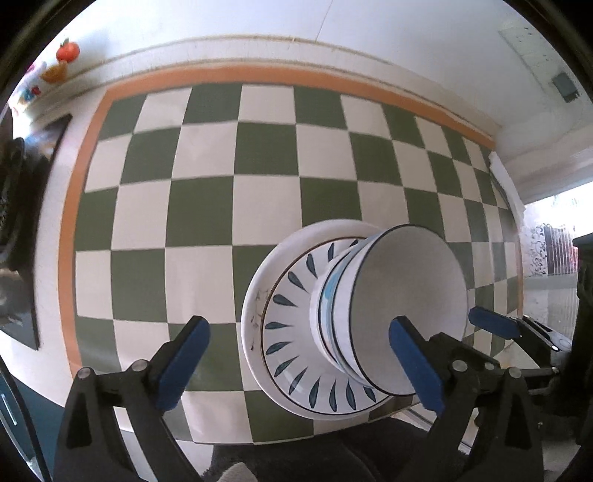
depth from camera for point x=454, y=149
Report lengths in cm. 30.7 cm
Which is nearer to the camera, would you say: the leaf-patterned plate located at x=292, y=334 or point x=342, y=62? The leaf-patterned plate located at x=292, y=334
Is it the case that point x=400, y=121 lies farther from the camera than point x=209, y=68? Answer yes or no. Yes
